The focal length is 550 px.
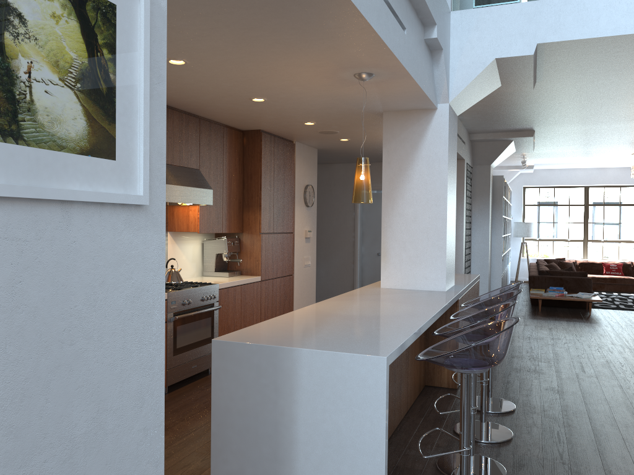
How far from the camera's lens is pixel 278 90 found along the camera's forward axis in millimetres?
4333

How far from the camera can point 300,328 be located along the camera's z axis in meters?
3.09

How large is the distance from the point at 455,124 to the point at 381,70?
180 centimetres

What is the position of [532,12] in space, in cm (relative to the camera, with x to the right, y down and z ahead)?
(182, -190, 462)

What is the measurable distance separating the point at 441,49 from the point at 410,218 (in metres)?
1.48

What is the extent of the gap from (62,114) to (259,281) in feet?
17.0

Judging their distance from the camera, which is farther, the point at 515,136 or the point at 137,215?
the point at 515,136

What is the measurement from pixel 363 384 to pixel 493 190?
8596 millimetres

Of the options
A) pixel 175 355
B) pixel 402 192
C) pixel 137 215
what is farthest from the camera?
pixel 402 192

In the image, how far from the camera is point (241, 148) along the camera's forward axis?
20.2 feet

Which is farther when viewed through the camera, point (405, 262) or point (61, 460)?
point (405, 262)

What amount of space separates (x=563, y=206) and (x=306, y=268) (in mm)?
9957

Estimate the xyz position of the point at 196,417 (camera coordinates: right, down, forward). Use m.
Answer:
(-0.90, 1.34, 4.09)

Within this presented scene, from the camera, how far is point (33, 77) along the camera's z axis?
946mm

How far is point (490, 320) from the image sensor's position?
301 cm

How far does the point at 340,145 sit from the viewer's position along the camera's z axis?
729 centimetres

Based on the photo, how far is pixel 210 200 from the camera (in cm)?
530

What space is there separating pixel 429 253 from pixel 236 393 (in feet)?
8.98

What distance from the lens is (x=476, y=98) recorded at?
17.6 ft

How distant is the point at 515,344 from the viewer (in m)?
6.74

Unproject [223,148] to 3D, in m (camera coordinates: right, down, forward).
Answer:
(-0.98, -0.94, 5.79)

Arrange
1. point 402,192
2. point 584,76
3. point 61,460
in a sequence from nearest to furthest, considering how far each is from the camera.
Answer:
1. point 61,460
2. point 402,192
3. point 584,76

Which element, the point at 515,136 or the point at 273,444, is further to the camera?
the point at 515,136
